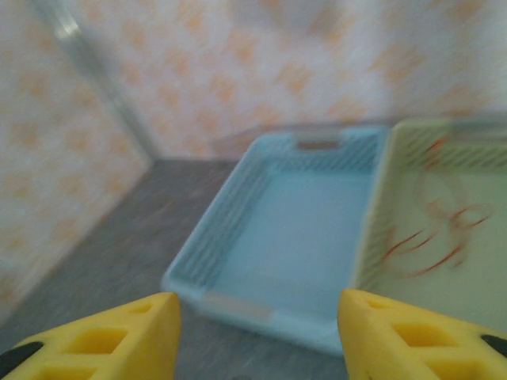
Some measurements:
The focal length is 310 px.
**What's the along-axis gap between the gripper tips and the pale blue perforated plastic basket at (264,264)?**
Approximately 26.4 cm.

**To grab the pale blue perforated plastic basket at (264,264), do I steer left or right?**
Right!

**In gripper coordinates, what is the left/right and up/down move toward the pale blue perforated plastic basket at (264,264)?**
1.1 cm right, 20.6 cm down.

